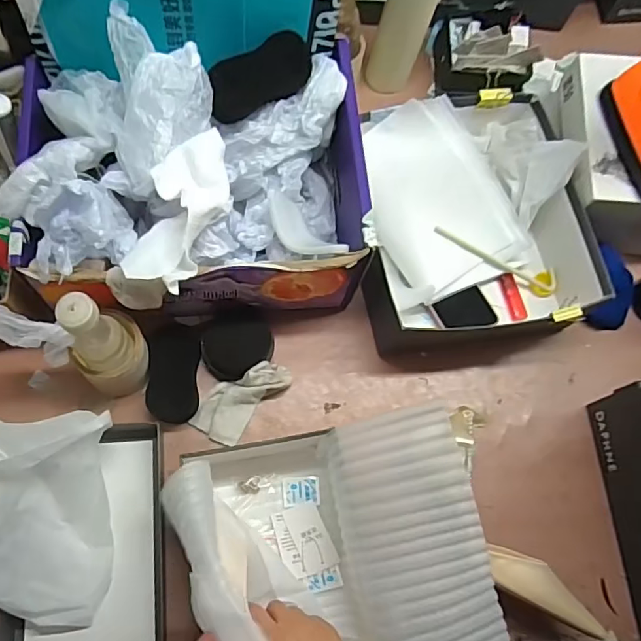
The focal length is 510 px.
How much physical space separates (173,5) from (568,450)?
2.298 ft

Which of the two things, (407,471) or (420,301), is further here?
(420,301)

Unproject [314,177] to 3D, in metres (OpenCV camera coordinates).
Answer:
(-0.016, -0.183, 0.733)

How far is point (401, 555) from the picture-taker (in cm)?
49.9

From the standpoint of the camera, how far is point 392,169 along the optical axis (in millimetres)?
749

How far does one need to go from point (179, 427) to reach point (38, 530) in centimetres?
20.3

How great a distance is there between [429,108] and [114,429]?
570mm

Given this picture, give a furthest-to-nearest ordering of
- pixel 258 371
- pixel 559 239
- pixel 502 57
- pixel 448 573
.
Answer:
pixel 502 57
pixel 559 239
pixel 258 371
pixel 448 573

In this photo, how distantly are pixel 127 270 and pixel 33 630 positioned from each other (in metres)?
0.426

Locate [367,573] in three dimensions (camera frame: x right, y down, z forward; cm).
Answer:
(4.7, 26.5, 51.3)

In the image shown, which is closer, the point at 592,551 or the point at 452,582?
the point at 452,582

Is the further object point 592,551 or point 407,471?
point 592,551

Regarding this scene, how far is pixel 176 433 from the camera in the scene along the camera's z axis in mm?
617

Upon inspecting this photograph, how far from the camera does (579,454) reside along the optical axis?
68.3 centimetres

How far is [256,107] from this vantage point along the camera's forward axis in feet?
2.166

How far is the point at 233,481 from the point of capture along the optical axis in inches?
23.40

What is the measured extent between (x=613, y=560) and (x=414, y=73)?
744mm

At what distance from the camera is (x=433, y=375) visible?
709mm

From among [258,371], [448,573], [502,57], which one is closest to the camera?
[448,573]

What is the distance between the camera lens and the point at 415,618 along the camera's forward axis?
482 millimetres

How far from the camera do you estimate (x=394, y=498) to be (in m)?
0.510

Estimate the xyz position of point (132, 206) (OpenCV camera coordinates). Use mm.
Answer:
(-237, -137, 634)

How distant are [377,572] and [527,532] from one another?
231mm
